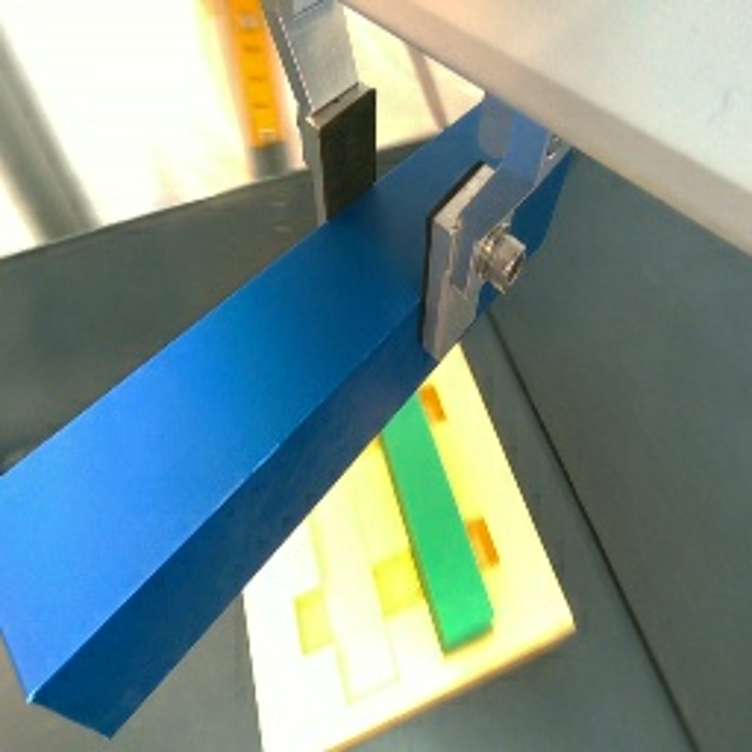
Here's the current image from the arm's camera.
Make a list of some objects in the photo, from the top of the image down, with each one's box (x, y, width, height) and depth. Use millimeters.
yellow wooden board: [244, 347, 332, 405]; 329 mm
green rectangular block: [382, 397, 112, 255]; 314 mm

